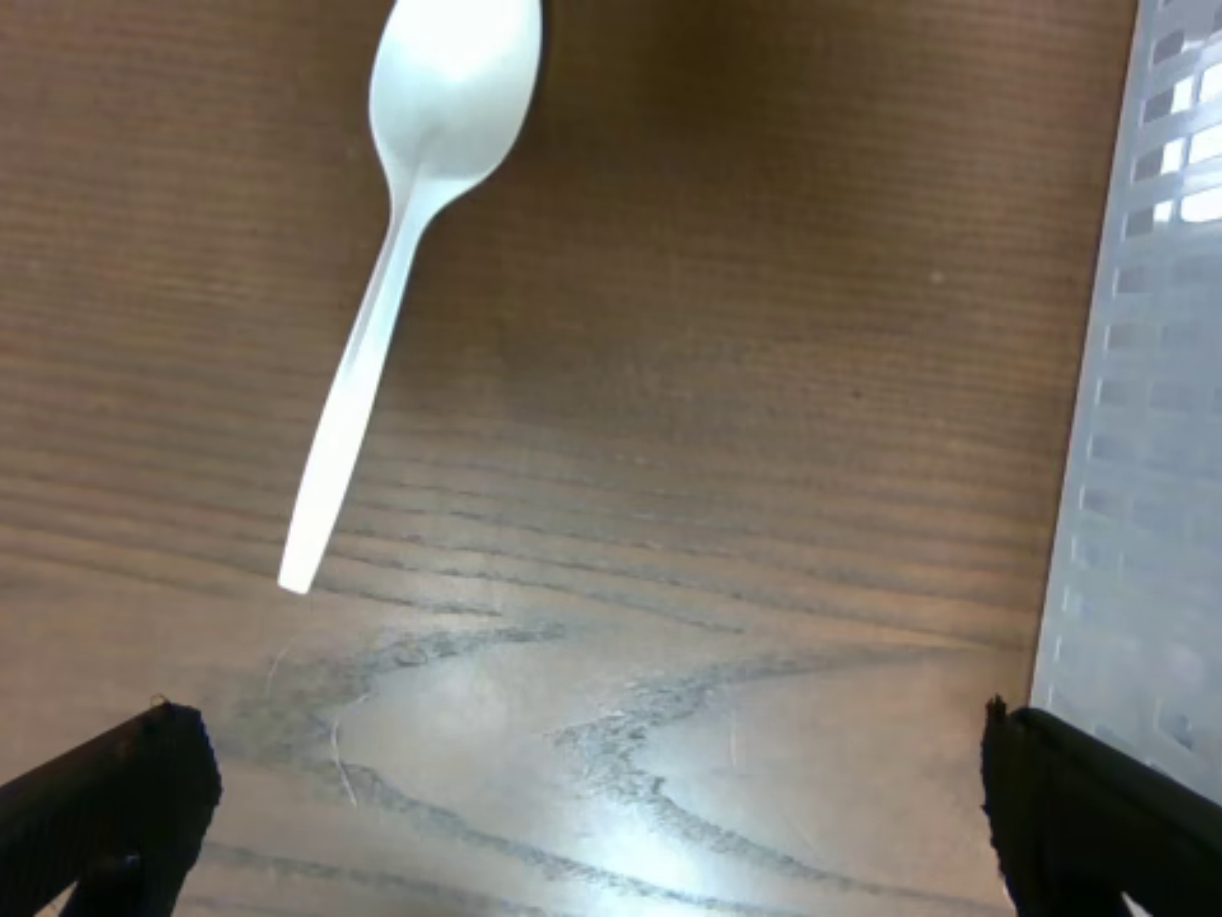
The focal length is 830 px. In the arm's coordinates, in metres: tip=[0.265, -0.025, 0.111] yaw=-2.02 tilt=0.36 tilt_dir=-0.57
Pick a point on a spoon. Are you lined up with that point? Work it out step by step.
Spoon: pixel (456, 64)
Where the gripper would land: (564, 540)
Error right in the image: about -0.027 m
Error up in the image: about 0.118 m
Image right, in the arm's axes = (cos(yaw), sin(yaw)) = (cos(-2.02), sin(-2.02)) = (-0.434, -0.901)
Image up, in the arm's axes = (-sin(yaw), cos(yaw)) = (0.901, -0.434)
Move = error right * image right + error up * image up = -0.027 * (-0.434, -0.901) + 0.118 * (0.901, -0.434) = (0.118, -0.027) m
New position = tip + move = (0.265, -0.025) + (0.118, -0.027) = (0.383, -0.052) m
Length of the move = sqrt(0.118^2 + (-0.027)^2) = 0.121 m
Lined up (within 0.02 m)? 0.121 >= 0.02, so no
